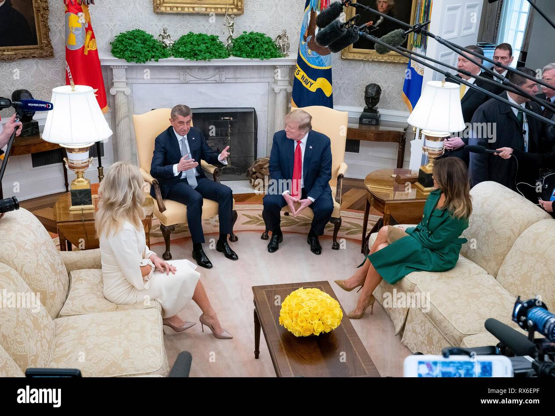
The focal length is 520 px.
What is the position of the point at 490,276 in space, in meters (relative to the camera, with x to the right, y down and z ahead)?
(1.49, 0.48, 3.66)

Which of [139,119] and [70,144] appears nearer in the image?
[70,144]

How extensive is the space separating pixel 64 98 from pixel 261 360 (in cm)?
234

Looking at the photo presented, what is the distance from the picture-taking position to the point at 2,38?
18.3 feet

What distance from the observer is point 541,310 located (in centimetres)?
137

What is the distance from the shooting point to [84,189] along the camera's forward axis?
4037 mm

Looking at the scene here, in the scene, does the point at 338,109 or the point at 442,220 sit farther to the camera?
the point at 338,109

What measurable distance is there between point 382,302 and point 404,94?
3085mm

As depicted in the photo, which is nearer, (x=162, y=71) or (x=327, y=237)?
(x=327, y=237)

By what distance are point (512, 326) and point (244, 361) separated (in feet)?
5.50

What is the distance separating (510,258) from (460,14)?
9.94 feet

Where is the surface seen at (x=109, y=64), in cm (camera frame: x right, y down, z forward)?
(-193, -166, 604)

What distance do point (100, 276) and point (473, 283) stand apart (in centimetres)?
250

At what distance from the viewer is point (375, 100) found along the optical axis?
21.6 ft

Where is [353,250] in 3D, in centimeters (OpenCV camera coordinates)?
(73, 41, 501)

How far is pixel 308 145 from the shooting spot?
4.93 m

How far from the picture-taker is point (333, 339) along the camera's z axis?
9.90ft

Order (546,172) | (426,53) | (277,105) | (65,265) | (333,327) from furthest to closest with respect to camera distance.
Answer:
(277,105) → (426,53) → (546,172) → (65,265) → (333,327)

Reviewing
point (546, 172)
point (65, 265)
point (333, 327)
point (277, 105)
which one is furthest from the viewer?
point (277, 105)

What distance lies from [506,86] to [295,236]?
384cm

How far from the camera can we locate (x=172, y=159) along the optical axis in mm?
4837

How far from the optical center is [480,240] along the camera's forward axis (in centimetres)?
386

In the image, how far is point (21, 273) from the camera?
2912mm
